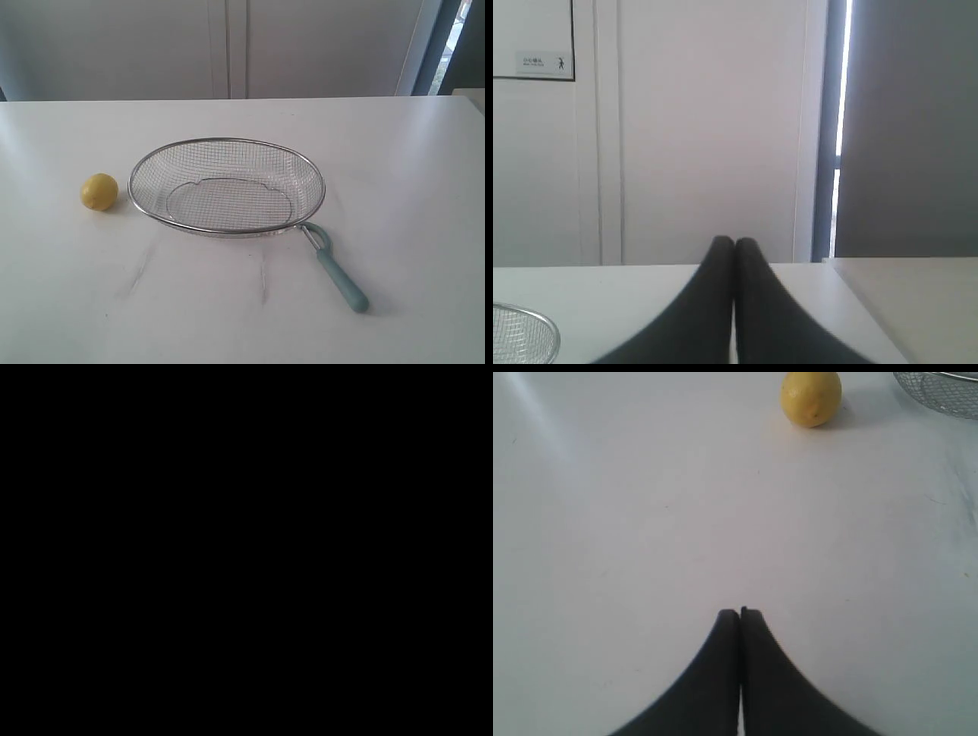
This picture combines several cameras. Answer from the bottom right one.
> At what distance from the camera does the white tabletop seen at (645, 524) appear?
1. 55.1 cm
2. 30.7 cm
2. 30.7 cm
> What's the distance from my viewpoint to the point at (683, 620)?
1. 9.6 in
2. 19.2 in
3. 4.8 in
1. 9.6 in
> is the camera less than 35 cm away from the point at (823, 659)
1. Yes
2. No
1. Yes
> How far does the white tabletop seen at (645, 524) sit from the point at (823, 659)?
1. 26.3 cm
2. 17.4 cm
2. 17.4 cm
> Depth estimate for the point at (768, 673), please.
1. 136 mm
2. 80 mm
2. 80 mm
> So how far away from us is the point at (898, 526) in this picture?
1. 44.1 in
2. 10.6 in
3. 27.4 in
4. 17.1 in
2. 10.6 in
